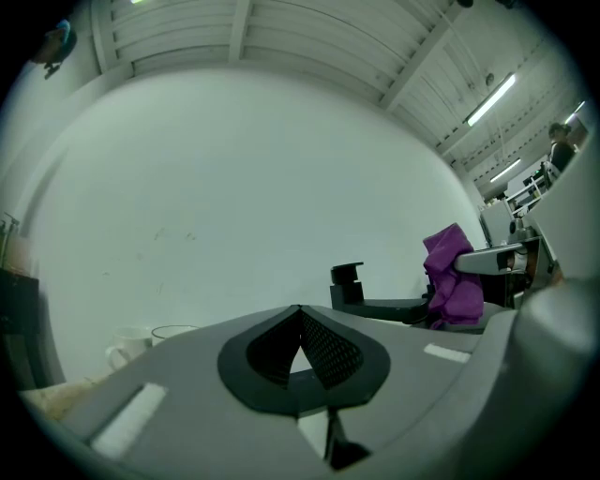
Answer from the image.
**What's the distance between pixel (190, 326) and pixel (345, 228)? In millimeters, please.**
Best guess: 373 millimeters.

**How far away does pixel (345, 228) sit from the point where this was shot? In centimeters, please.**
Looks like 33.9 centimeters.

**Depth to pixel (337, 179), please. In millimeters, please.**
Pixel (337, 179) sits about 396 millimeters away.

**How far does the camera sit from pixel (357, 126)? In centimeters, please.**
62.6 centimeters, roughly.

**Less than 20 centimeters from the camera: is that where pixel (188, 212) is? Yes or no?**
No

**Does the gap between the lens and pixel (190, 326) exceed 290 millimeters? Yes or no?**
No

